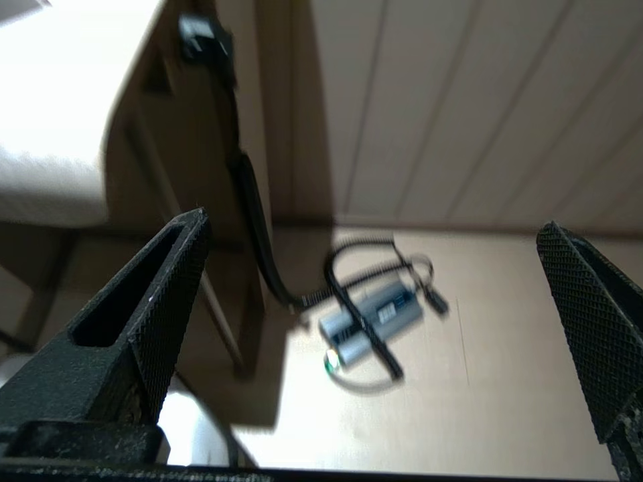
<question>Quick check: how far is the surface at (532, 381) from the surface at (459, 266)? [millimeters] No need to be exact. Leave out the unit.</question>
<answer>301</answer>
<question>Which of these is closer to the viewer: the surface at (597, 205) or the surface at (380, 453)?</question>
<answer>surface at (380, 453)</answer>
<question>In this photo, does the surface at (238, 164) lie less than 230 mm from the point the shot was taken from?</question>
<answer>No</answer>
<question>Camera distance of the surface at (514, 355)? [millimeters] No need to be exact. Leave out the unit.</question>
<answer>952</answer>
